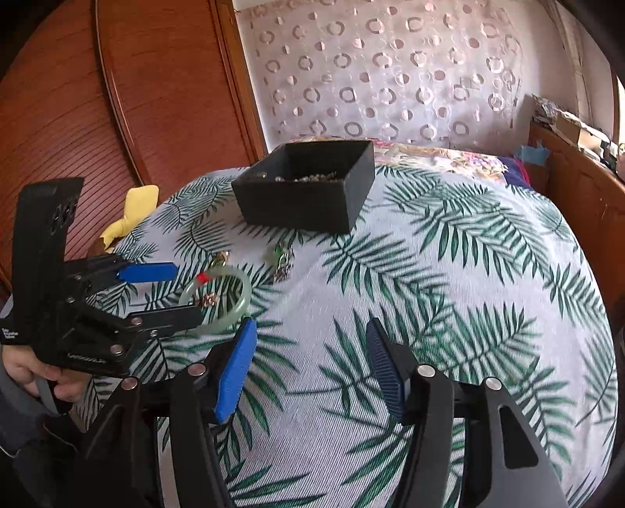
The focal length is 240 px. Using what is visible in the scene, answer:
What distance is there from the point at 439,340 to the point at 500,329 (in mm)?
51

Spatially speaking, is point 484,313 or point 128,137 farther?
point 128,137

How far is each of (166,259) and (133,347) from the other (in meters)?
0.189

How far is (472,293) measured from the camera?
0.153 metres

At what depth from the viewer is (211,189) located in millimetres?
400

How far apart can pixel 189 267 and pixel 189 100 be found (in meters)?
1.062

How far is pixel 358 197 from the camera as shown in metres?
0.234

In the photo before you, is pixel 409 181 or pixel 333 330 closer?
pixel 333 330

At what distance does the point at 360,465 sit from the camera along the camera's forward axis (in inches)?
3.61

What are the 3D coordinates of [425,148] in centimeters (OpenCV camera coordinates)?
(64.7, -64.8, 113.4)

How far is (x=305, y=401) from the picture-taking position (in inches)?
4.94

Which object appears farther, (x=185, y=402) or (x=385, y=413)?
(x=385, y=413)

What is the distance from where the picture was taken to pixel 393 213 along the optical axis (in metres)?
0.242

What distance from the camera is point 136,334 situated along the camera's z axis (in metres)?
0.108

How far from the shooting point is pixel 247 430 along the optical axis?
0.116 meters

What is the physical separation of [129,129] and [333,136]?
1738mm

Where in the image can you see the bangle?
(246, 297)

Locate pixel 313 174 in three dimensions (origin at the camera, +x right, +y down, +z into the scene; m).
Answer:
(0.003, -0.126, 0.326)
